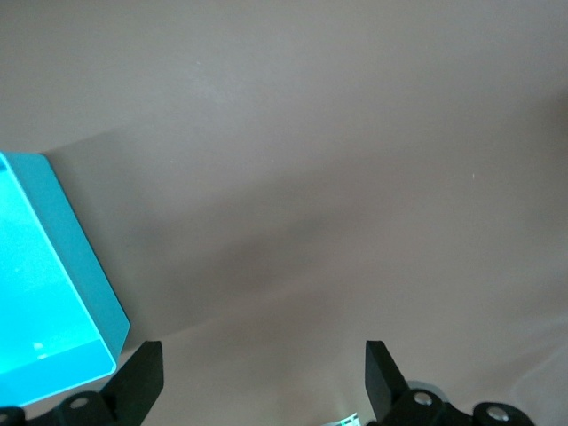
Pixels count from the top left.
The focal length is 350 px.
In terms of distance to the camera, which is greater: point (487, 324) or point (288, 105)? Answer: For point (487, 324) versus point (288, 105), the deeper object is point (487, 324).
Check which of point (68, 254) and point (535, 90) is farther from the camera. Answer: Between point (68, 254) and point (535, 90), the greater distance from the camera belongs to point (535, 90).
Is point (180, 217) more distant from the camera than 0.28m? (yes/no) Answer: Yes
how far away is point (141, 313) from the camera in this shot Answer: The camera sees point (141, 313) at a depth of 0.566m.
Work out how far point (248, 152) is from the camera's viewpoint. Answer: Point (248, 152) lies at roughly 0.523m from the camera.
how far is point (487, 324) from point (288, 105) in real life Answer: A string stretched from point (288, 105) to point (487, 324) would measure 0.565m.
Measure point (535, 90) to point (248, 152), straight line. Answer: As the crow flies, point (535, 90) to point (248, 152) is 0.482m.
